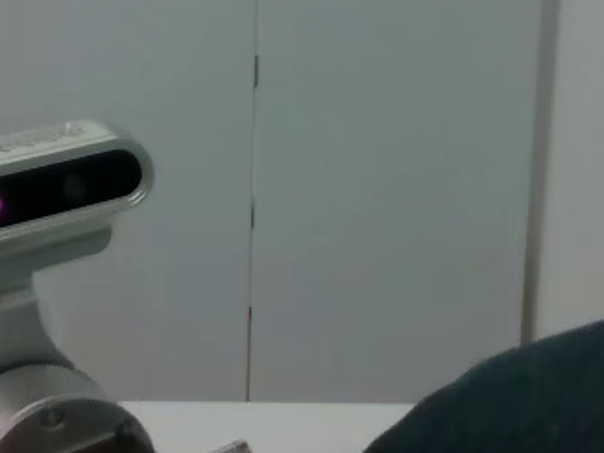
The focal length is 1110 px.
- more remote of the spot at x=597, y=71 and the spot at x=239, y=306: The spot at x=239, y=306.
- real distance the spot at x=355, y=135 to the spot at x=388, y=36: 0.14 metres.
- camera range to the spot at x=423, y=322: 1.56 metres.
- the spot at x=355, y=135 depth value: 1.48 metres.
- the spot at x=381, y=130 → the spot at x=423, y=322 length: 0.28 metres.
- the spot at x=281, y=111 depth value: 1.47 metres.
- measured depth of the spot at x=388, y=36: 1.45 metres.
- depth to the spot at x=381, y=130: 1.48 metres.
